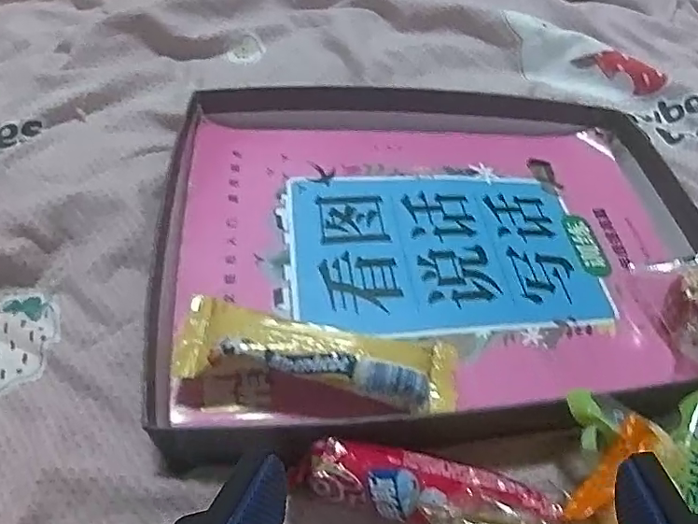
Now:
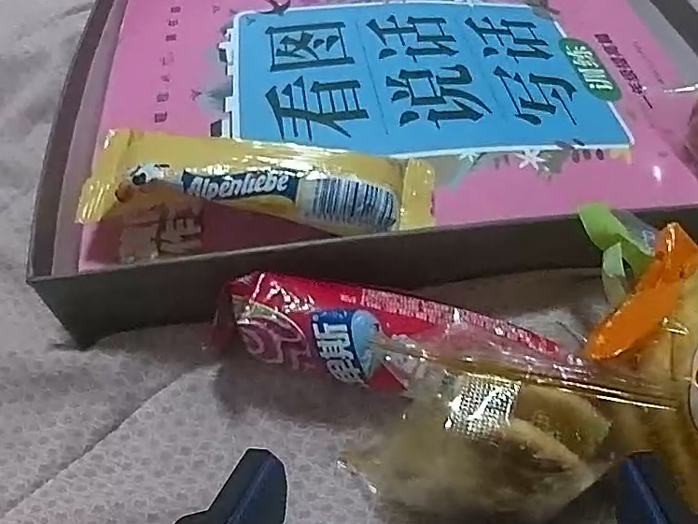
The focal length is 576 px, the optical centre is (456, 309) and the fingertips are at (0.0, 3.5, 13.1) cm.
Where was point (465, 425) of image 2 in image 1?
out of view
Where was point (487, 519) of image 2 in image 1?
out of view
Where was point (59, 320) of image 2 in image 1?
[158, 451]
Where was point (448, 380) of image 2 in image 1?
out of view
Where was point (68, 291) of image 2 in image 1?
[172, 438]
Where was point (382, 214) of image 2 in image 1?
[418, 392]
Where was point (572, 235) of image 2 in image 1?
[560, 412]
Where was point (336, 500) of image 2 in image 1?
out of view
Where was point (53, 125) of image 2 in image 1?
[145, 287]
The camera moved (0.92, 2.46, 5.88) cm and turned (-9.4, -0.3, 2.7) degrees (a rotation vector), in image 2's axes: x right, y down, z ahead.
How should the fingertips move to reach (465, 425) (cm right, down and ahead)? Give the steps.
Same point in image 1: out of view, so can't triangulate
Depth by eye: about 11.9 cm
Right of the camera = (x - centre x) * depth / focal length = (465 - 456) * 11.9 / 576 = 0.2 cm
Down from the camera = (y - centre y) * depth / focal length = (425 - 309) * 11.9 / 576 = 2.4 cm
Offset = (right, down, depth) - fingertips = (0.2, 2.4, 11.9) - (0.0, 3.5, 13.1) = (0.2, -1.1, -1.2) cm
Between the fingers? maybe
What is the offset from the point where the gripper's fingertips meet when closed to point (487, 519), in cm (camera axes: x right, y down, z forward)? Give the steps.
Same point in image 1: out of view, so can't triangulate
Depth by eye: about 13.9 cm
Right of the camera: about 0.8 cm
Down from the camera: about 5.3 cm
Offset = (right, down, depth) - fingertips = (0.8, 5.3, 13.9) - (0.0, 3.5, 13.1) = (0.8, 1.8, 0.8) cm
Between the fingers? no
